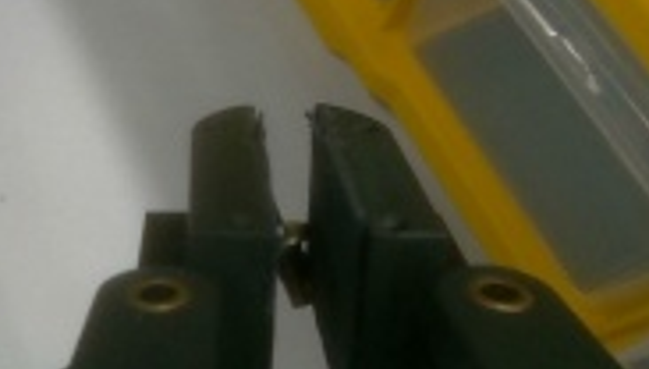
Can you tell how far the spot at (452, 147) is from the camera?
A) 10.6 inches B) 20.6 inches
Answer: A)
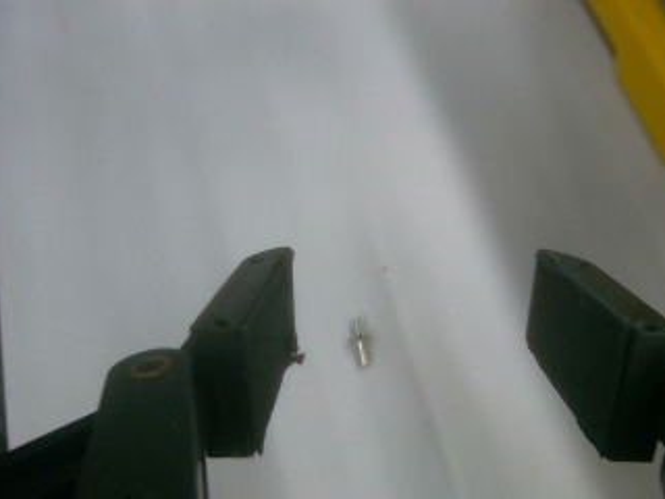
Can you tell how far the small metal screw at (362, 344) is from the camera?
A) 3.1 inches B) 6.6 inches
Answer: B)
